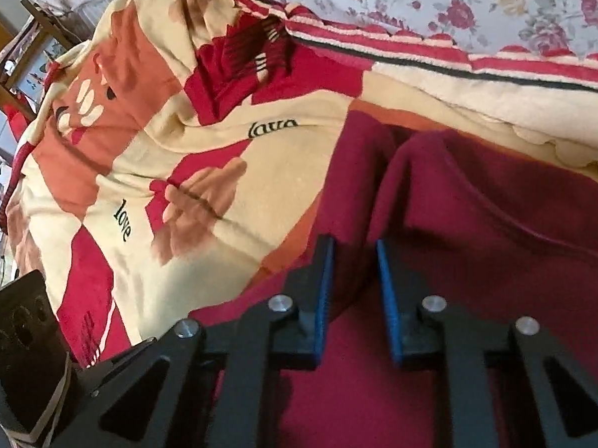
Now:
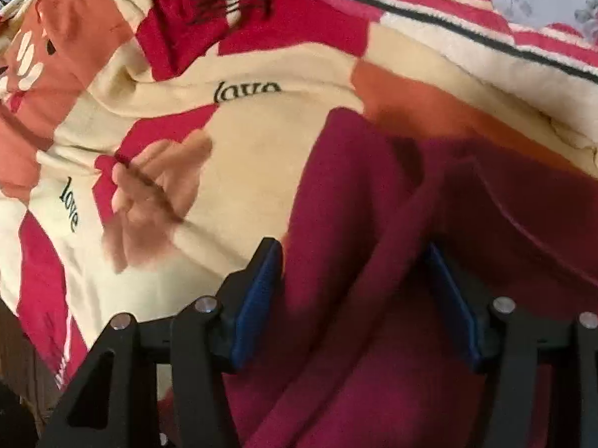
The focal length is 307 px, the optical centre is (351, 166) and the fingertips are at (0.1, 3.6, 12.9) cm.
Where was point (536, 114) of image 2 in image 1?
[498, 123]
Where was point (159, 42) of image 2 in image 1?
[203, 94]
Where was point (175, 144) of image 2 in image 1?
[217, 169]
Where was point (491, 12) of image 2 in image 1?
[453, 48]
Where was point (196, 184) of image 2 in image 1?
[233, 192]
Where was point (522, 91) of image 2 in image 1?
[484, 106]
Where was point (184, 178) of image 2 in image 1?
[224, 190]
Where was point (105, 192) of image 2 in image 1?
[157, 208]
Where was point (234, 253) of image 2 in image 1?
[260, 239]
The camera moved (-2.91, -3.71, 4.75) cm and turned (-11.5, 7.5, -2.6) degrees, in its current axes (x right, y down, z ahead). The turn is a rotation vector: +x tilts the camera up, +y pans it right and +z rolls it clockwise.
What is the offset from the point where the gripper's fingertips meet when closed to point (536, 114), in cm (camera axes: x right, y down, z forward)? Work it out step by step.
Same point in image 1: (498, 123)
Lens distortion: too large to triangulate
Estimated depth ≈ 15.8 cm
Right of the camera ≈ 11.1 cm
Down from the camera ≈ -3.1 cm
Offset = (right, down, depth) − fingertips = (11.1, -3.1, 15.8) − (0.1, 3.6, 12.9) = (11.0, -6.7, 2.9) cm
Would closing now pinch that exact spot? no
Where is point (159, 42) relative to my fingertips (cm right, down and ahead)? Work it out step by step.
Same point in image 1: (203, 94)
Lens distortion: too large to triangulate
Estimated depth ≈ 21.3 cm
Right of the camera ≈ -16.8 cm
Down from the camera ≈ -10.8 cm
Offset = (right, down, depth) − fingertips = (-16.8, -10.8, 21.3) − (0.1, 3.6, 12.9) = (-16.9, -14.4, 8.4) cm
Would closing now pinch that exact spot? no
